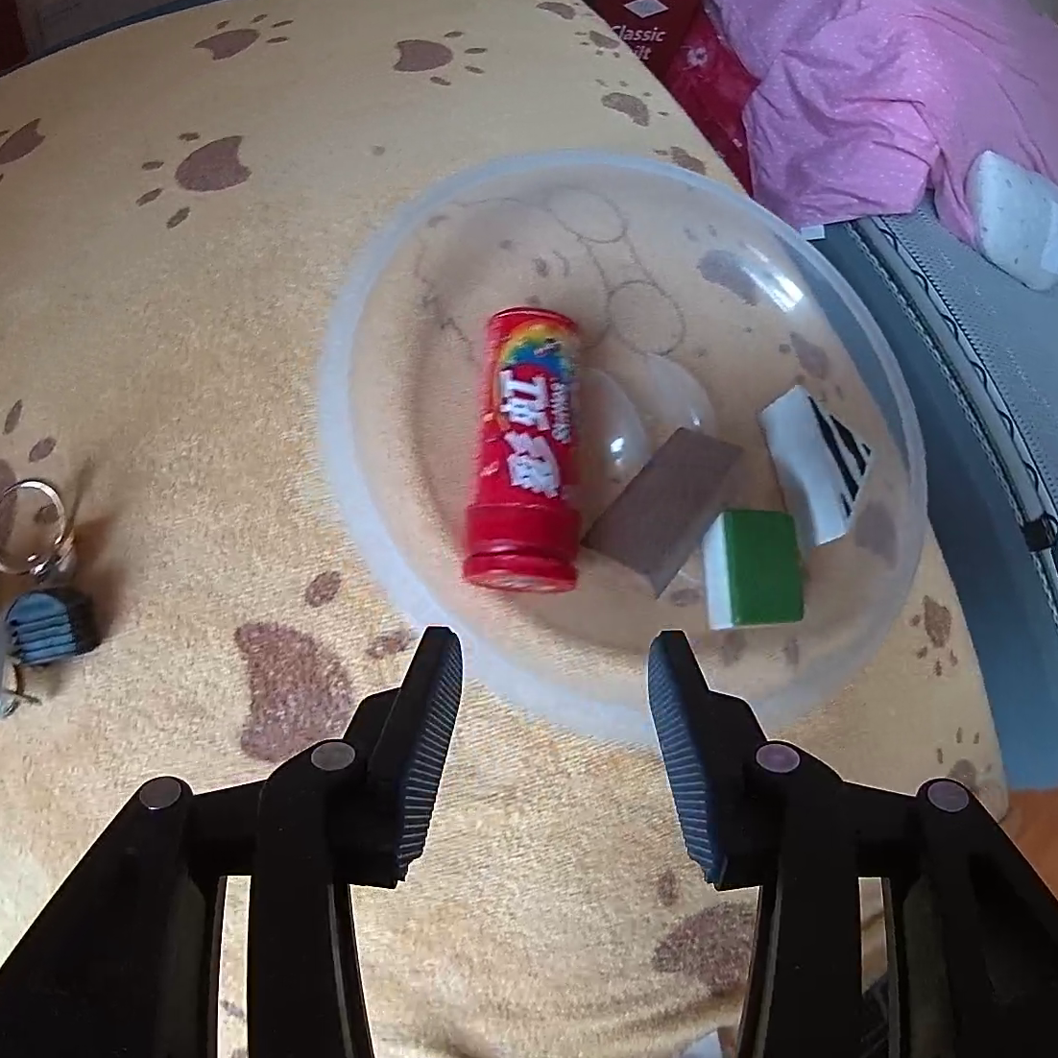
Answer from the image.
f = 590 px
range to the brown block at (661, 506): 0.19m
range to the green-and-white block at (752, 568): 0.19m
range to the dark key fob at (55, 623): 0.13m
range to the red candy tube at (525, 454): 0.17m
range to the orange paw-print cloth at (164, 300): 0.19m
